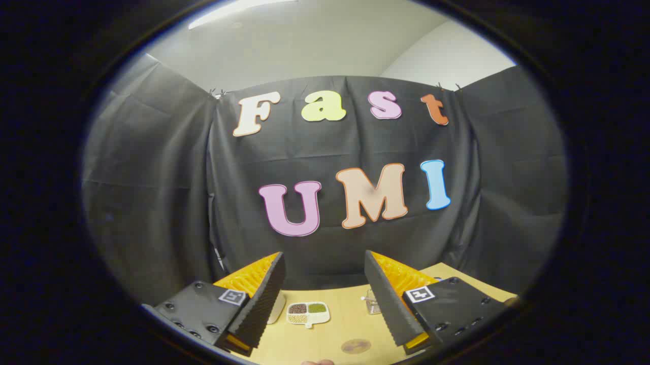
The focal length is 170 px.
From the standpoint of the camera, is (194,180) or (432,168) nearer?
(194,180)

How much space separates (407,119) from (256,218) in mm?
1045

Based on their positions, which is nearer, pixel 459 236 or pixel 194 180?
pixel 194 180

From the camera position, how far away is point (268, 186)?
0.758 m

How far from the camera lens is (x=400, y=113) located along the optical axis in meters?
0.846

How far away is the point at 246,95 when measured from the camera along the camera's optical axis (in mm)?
807

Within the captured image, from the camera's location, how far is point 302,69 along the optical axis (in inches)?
54.74

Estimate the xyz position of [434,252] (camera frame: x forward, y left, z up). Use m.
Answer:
(0.762, -0.607, -0.424)

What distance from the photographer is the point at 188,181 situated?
2.021ft

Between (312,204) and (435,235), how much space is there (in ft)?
2.372

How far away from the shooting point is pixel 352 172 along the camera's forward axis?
2.558 ft

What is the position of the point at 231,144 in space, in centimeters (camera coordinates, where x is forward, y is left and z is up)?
(76.7, 53.8, 27.9)

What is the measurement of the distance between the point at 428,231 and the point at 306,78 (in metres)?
1.299

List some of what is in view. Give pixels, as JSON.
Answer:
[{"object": "coaster", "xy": [355, 345]}, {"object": "table", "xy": [334, 331]}]

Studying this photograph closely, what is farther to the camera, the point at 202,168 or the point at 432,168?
the point at 432,168

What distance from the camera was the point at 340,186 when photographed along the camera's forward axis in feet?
2.530

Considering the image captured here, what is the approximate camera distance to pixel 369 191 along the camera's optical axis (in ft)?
2.547

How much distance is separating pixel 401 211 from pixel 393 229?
0.114 meters
